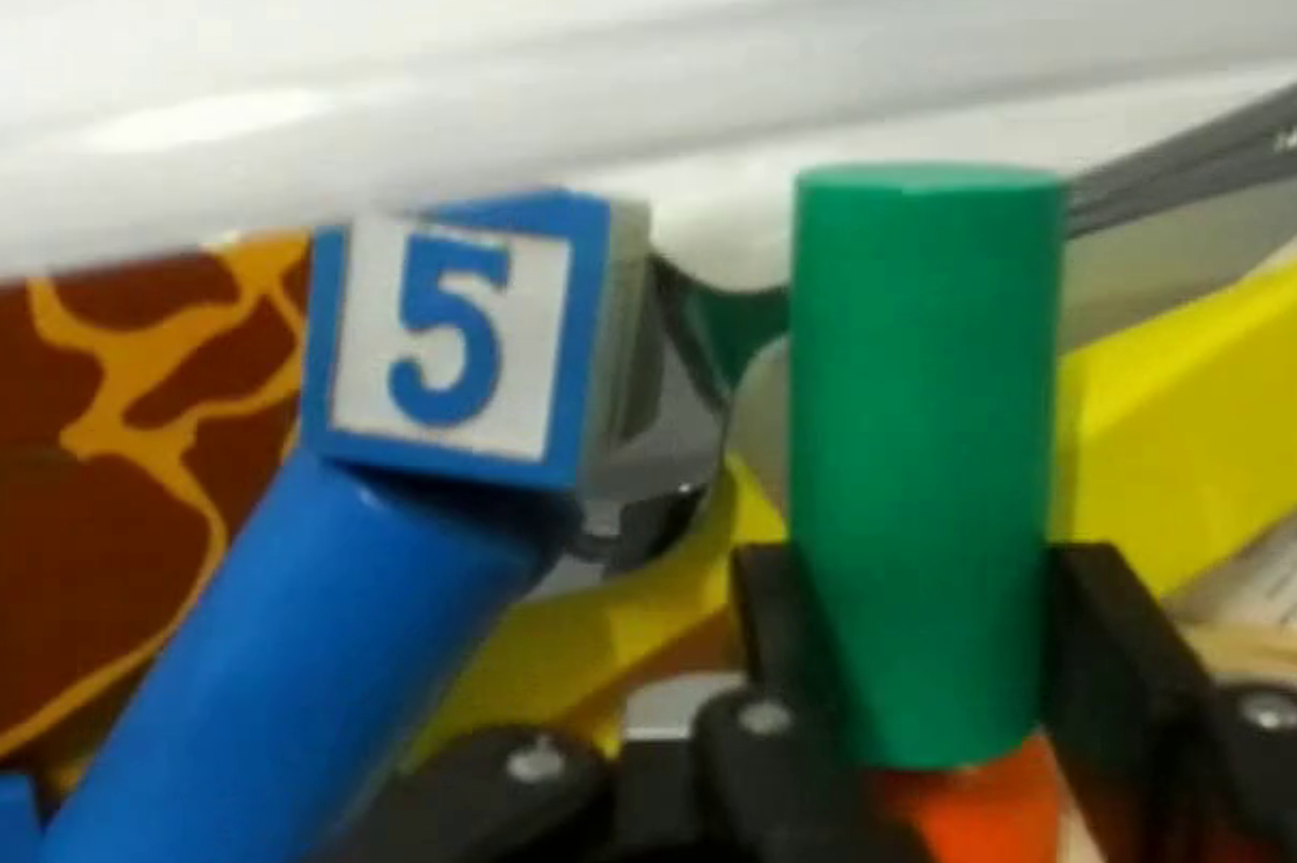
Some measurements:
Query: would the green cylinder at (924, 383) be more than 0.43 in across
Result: yep
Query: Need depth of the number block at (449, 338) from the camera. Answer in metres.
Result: about 0.156 m
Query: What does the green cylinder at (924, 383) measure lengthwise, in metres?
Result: about 0.062 m
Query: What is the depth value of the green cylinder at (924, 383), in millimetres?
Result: about 154 mm
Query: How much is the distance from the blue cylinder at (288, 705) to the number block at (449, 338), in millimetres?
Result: about 44 mm
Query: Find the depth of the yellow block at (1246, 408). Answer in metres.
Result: about 0.192 m
